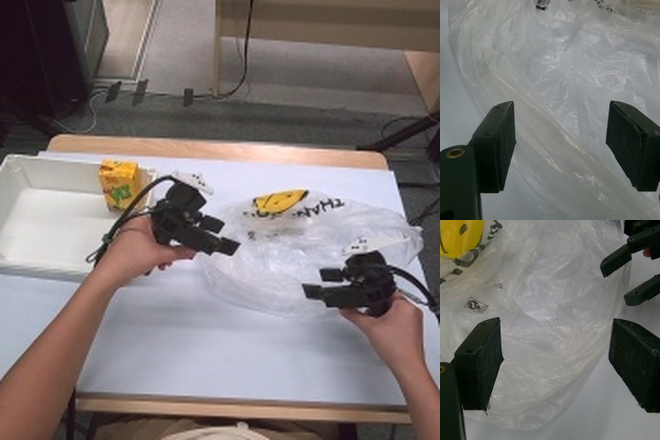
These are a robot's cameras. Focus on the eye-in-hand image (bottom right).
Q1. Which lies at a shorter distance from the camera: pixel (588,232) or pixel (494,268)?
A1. Pixel (494,268)

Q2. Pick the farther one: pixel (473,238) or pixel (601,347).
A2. Pixel (601,347)

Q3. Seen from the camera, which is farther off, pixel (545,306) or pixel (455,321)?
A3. Pixel (545,306)

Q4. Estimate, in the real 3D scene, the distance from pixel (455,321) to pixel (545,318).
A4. 10.7 centimetres

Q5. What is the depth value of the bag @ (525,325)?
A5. 23.5 centimetres

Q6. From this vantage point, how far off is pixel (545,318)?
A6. 25.0 centimetres

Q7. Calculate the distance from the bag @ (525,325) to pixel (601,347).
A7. 10.3 centimetres

